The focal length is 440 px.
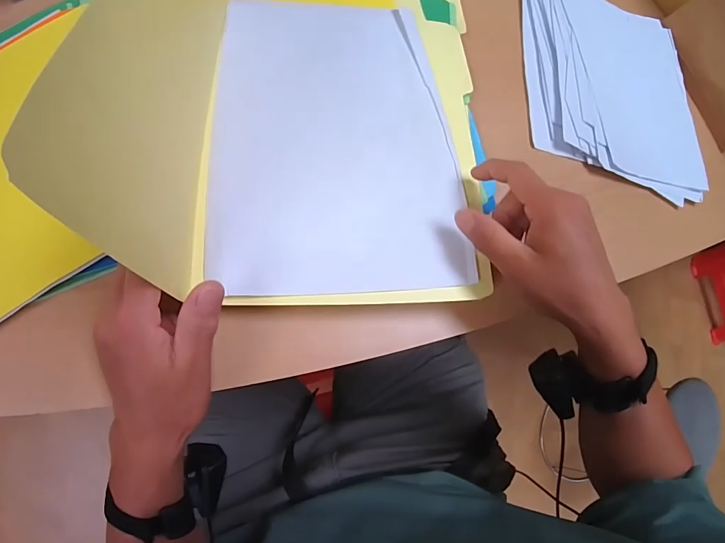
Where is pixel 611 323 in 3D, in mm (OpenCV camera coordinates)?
(177, 40, 278)

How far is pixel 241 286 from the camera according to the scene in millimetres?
302

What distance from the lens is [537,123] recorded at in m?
0.428

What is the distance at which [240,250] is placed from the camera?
30.9cm

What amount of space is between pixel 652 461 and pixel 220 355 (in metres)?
0.366

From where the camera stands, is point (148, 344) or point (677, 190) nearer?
point (148, 344)

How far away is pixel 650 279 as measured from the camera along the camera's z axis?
1.463 m

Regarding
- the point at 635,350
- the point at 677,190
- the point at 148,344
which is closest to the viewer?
the point at 148,344

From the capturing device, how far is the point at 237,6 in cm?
36.1

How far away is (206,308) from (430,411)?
0.352 m

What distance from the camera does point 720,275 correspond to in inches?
55.64

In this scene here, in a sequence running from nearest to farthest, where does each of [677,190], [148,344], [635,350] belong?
[148,344], [635,350], [677,190]

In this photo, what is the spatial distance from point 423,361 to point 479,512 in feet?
0.799

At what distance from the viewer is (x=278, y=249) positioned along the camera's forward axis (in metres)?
0.311

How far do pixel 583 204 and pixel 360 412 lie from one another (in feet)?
1.194

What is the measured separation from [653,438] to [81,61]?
58.6 cm

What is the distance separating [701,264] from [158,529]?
2.004 meters

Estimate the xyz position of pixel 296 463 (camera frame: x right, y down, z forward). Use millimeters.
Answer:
(-70, 205, 433)

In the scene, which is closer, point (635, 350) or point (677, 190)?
point (635, 350)

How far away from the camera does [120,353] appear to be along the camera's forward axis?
0.769ft

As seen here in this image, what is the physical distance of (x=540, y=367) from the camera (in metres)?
0.334

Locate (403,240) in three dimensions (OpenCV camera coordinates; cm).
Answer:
(3.1, -2.3, 33.0)
